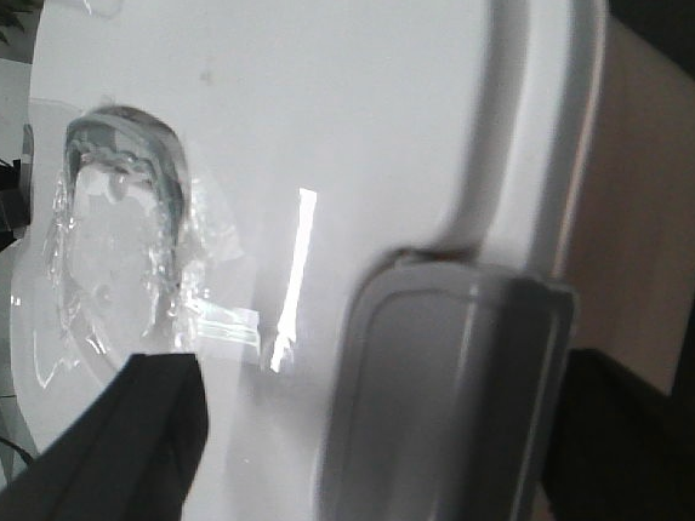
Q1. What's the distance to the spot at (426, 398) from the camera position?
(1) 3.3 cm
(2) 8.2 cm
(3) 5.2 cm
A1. (2)

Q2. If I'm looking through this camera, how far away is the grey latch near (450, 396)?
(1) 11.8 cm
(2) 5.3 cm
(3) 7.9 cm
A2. (3)

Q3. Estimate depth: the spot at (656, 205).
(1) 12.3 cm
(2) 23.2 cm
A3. (1)

